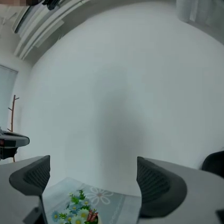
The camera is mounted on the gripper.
**Which is closer: the surface at [149, 80], the surface at [63, 90]?
[1] the surface at [149, 80] [2] the surface at [63, 90]**
[1]

**Please give distance of the surface at [117, 75] from the surface at [107, 179].
[1] 30.5 cm [2] 58.9 cm [3] 113.6 cm [4] 15.8 cm**
[2]

**Is the surface at [64, 166] less than 70 cm out from the lens?
[1] Yes [2] No**
[1]

**Depth estimate for the surface at [143, 88], please.
[1] 25.0 cm [2] 15.4 cm [3] 40.5 cm [4] 9.5 cm**
[3]

**how far away is the surface at [117, 75] from the camera in this shot
[1] 46.1 cm [2] 22.0 cm [3] 202.3 cm [4] 96.6 cm**
[1]

**What's the spatial distance between the surface at [143, 88] and the surface at [64, 166]?
[1] 72.6 cm [2] 132.9 cm**
[1]

